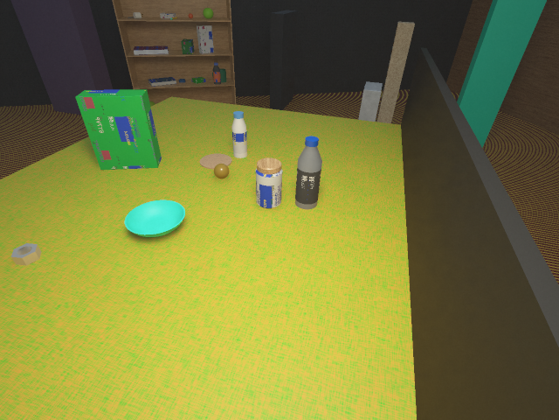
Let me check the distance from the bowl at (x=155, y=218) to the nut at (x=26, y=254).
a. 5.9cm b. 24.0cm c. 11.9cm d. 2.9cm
b
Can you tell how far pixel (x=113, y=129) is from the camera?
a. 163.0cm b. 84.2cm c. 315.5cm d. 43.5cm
b
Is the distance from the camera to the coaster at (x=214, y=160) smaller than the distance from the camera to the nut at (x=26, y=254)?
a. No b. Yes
a
